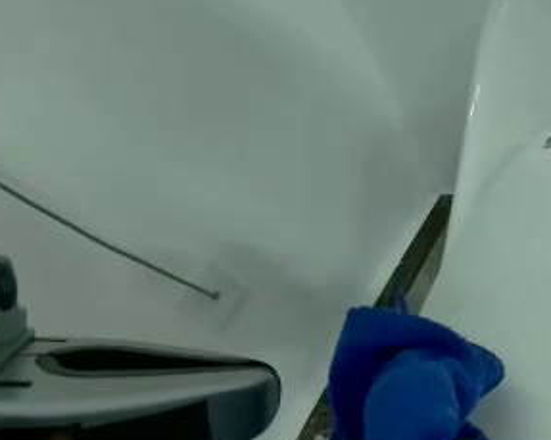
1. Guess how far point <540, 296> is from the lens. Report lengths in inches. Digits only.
4.2
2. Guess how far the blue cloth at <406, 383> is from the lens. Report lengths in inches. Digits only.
3.1
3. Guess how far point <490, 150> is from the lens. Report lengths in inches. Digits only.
8.1
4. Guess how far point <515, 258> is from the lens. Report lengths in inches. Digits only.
5.2
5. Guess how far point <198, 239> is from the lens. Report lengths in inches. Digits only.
19.5
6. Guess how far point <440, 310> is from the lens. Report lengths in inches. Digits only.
6.1
